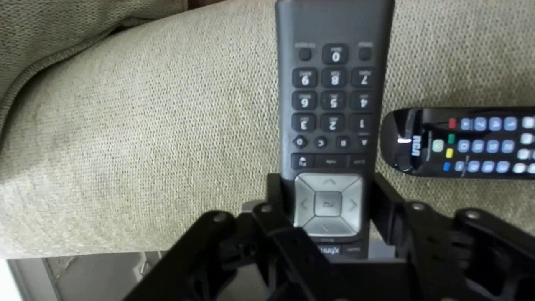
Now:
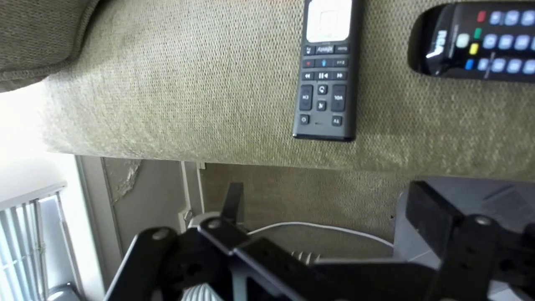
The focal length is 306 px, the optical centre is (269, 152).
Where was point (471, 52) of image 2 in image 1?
[447, 155]
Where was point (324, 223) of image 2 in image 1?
hidden
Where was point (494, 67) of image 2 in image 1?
[469, 168]
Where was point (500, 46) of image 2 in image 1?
[474, 150]
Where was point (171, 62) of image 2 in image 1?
[120, 163]
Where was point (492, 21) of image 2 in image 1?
[463, 127]
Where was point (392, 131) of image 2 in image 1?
hidden
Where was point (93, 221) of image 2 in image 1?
out of view
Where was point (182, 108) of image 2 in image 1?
[139, 209]
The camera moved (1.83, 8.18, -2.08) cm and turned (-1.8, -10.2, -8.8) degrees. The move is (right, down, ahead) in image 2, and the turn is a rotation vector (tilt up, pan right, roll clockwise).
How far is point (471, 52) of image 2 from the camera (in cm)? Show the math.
Same point in image 1: (447, 155)
Lens distortion: small
With the camera's turn undone = (447, 155) rotated by (1.8, 10.2, 8.8) degrees = (526, 181)
Shift in y = 181 - 52 = 129 px
Pixels from centre = 181 - 152 = 29 px
Depth = (focal length * move down - pixels from centre * move ahead) / shift = (306 * 8.18 - 29 * (-2.08)) / 129 = (2503.08 - (-60.32)) / 129 = 2563.4 / 129 = 19.9 cm
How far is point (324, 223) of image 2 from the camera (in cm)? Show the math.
Same point in image 1: hidden, so can't triangulate
Estimated depth ≈ 114.2 cm
